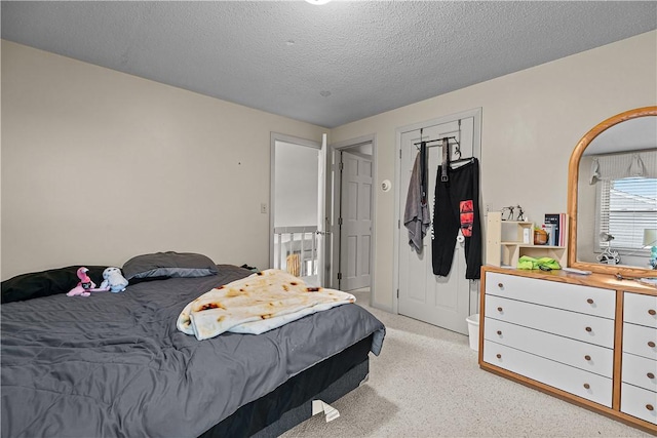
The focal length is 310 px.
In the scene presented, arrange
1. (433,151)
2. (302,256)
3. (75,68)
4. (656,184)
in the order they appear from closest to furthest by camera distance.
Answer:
(656,184) → (75,68) → (433,151) → (302,256)

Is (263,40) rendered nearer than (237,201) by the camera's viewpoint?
Yes

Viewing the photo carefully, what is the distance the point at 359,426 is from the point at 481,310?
1339 mm

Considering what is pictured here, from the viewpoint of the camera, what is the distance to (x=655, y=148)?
2.09 meters

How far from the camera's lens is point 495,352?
7.75ft

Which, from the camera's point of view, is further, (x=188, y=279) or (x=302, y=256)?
(x=302, y=256)

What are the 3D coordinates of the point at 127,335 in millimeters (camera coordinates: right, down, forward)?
(-918, 535, 1418)

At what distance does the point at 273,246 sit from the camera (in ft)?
12.9

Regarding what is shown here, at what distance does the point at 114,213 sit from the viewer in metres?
2.83

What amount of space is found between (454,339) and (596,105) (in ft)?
7.50

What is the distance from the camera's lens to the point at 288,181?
4859 millimetres

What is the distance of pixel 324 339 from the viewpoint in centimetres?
158

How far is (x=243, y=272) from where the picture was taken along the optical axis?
285cm

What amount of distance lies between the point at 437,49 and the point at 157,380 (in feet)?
8.78

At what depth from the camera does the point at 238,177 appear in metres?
3.64

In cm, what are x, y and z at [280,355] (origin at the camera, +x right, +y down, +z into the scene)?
(-21, 61, 138)

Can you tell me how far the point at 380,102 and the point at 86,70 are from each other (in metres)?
2.79

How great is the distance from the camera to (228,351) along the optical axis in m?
1.29

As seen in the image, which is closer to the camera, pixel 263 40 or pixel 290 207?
pixel 263 40

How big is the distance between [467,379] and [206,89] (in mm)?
3519

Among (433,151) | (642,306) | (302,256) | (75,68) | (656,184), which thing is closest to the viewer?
(642,306)

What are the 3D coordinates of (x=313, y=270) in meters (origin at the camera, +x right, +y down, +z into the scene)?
(-0.23, 0.81, 4.88)

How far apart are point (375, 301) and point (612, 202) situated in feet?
8.43
